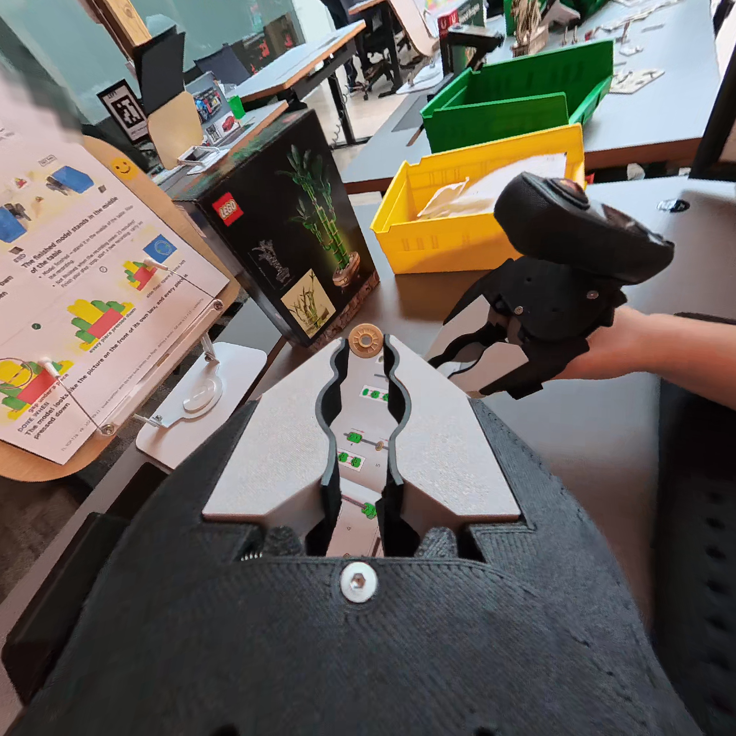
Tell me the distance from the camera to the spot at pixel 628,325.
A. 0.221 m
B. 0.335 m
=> A
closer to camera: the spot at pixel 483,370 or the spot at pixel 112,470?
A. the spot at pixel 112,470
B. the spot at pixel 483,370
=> B
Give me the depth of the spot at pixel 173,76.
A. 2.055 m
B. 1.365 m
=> B
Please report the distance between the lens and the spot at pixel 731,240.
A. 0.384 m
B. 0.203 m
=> A
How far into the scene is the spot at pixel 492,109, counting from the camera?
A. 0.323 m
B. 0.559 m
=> B
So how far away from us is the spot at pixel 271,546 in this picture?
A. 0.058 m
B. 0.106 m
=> A
